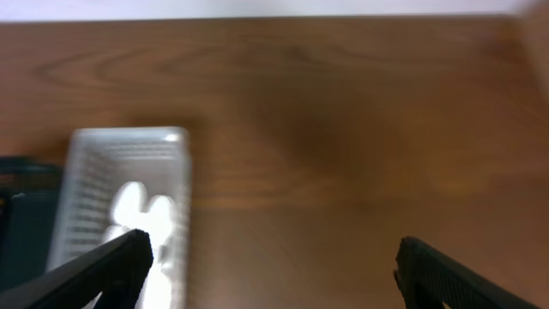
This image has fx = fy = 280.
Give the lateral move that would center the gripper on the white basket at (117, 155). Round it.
22 cm left
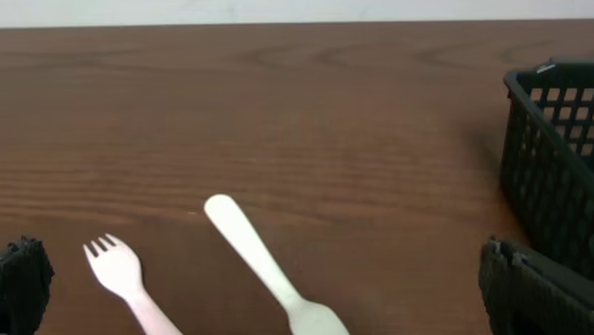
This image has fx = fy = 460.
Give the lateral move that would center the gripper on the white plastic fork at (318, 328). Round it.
3 cm right
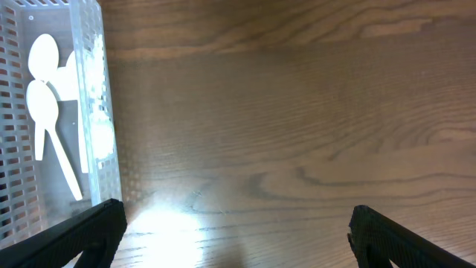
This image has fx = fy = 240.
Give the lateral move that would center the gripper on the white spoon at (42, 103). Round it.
26 cm left
